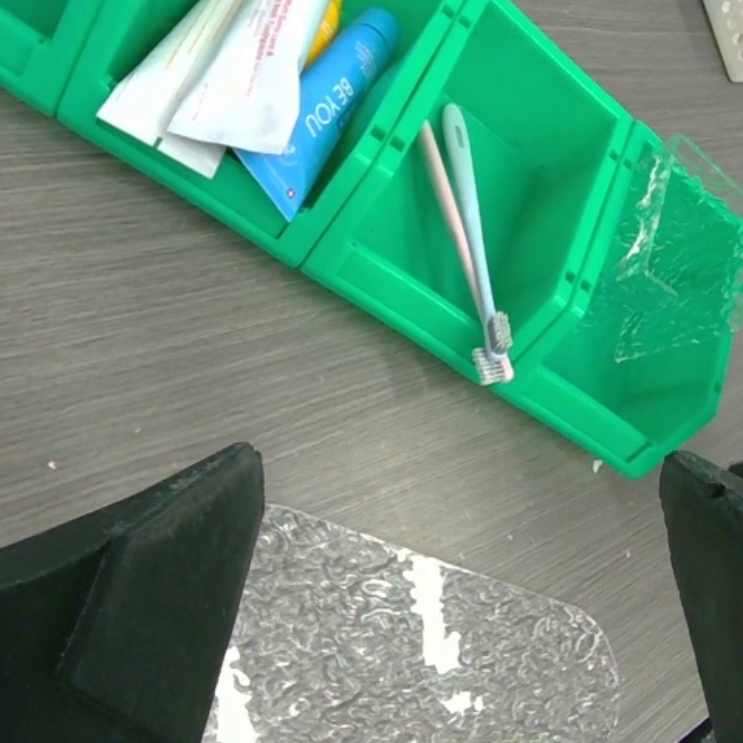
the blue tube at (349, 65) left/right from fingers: 5.8cm to the left
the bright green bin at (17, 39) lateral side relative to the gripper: left
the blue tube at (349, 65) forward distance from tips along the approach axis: 25.0cm
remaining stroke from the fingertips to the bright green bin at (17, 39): 19.7cm
